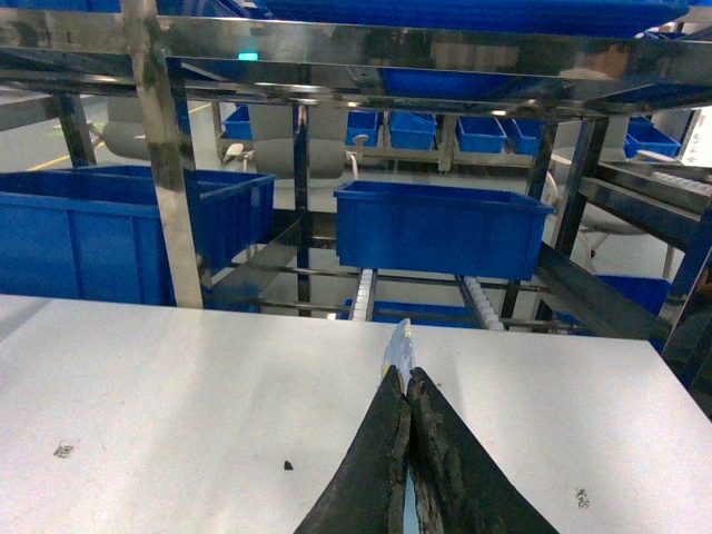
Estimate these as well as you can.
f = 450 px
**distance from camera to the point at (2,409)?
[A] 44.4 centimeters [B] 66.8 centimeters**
[A] 44.4 centimeters

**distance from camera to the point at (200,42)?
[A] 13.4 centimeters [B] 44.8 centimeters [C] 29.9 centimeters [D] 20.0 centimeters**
[B] 44.8 centimeters

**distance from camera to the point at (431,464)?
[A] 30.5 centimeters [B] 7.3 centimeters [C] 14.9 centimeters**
[B] 7.3 centimeters

